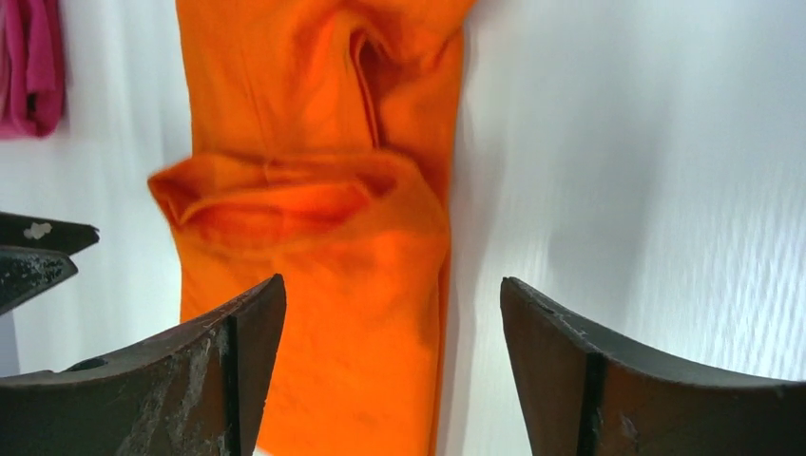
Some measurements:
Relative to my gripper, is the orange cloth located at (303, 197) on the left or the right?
Left.

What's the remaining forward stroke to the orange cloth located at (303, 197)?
Approximately 73 millimeters.

